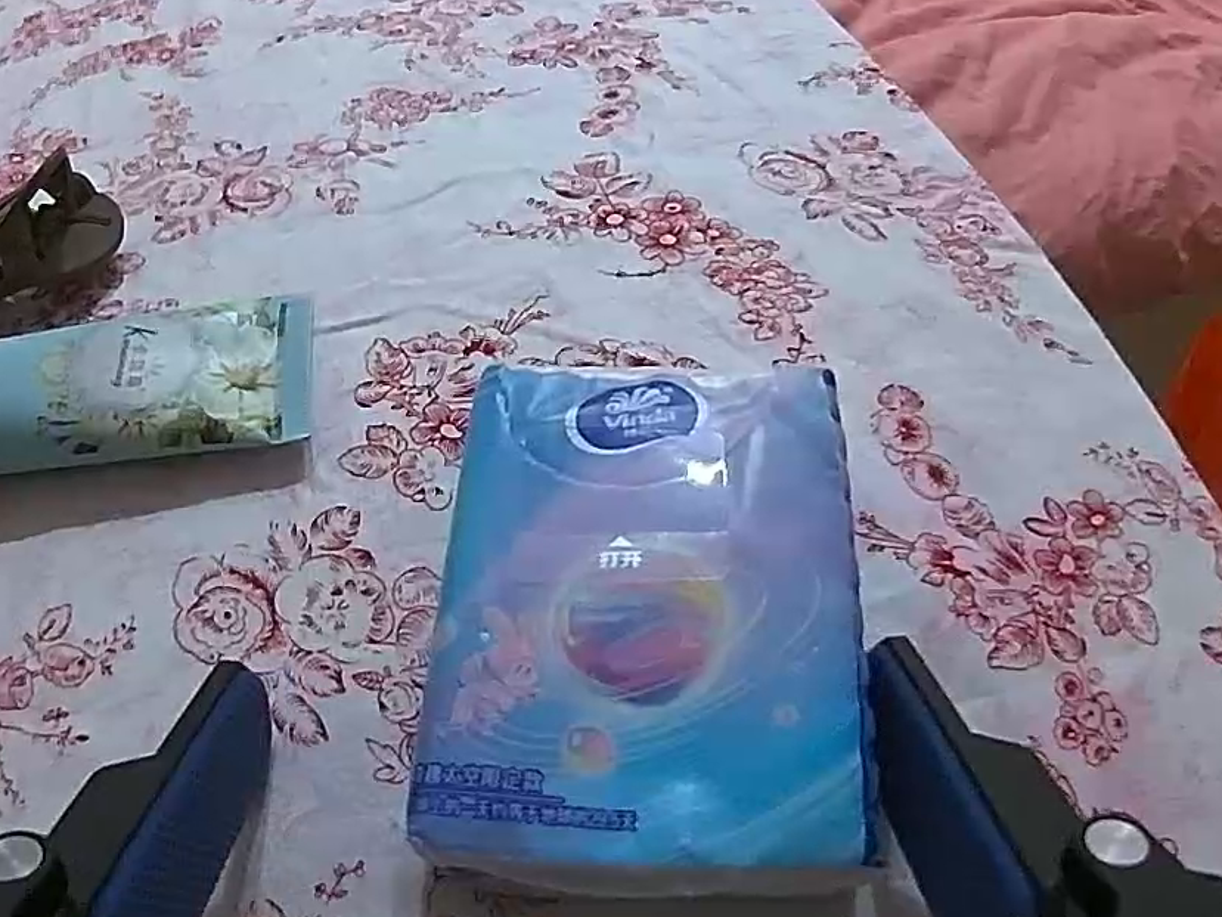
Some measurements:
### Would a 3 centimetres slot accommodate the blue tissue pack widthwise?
no

